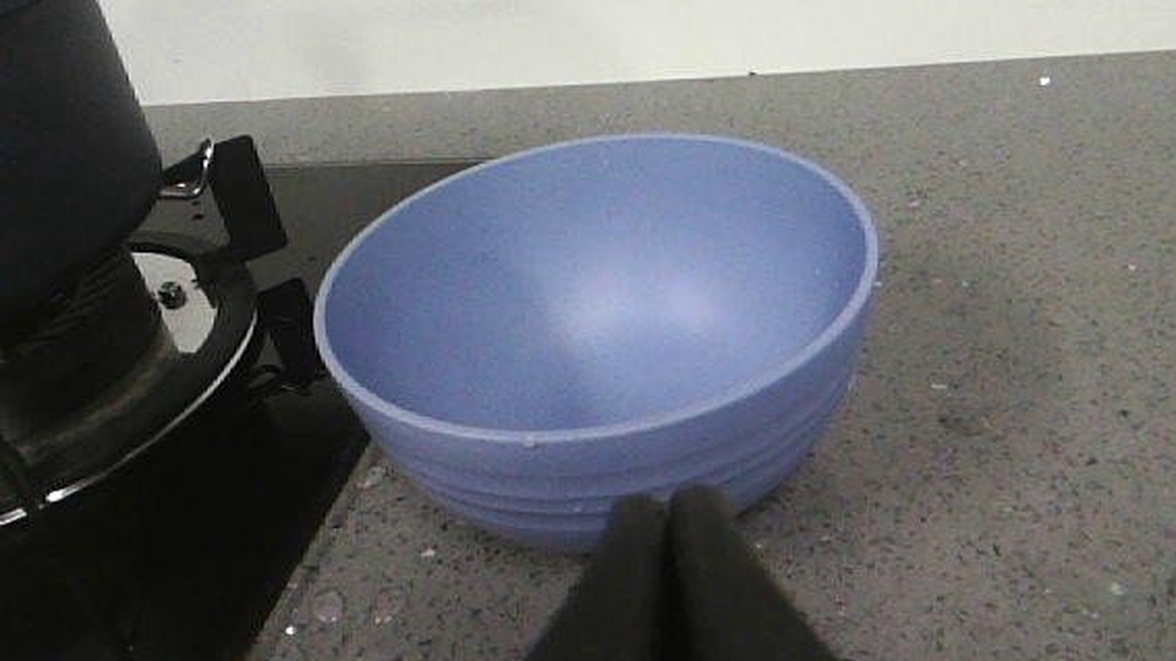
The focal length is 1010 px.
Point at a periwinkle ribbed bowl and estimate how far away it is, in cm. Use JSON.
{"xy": [592, 322], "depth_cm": 34.4}
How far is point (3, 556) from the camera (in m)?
0.30
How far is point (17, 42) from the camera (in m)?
0.28
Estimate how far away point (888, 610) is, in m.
0.25
